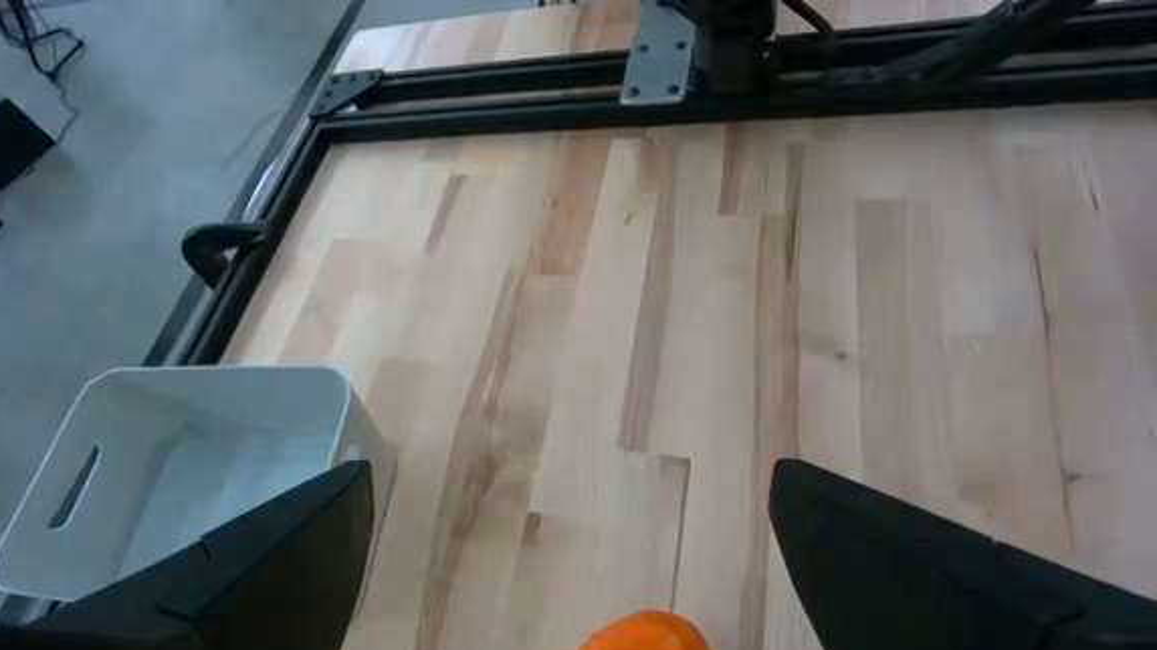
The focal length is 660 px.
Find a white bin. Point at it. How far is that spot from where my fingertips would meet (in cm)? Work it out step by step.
Where the fingertips would meet: pixel (577, 484), depth: about 11.0 cm
White bin: pixel (184, 443), depth: about 46.4 cm
Forward = object depth - fingertip depth = 46.4 - 11.0 = 35.4 cm
Right of the fingertips: about -24.7 cm
Down from the fingertips: about 3.3 cm
Distance = sqrt(forward^2 + right^2 + down^2) = sqrt(35.4^2 + (-24.7)^2 + 3.3^2) = 43.3 cm
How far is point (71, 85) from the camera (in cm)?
290.2
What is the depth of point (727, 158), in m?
0.48
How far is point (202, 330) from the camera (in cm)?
51.2
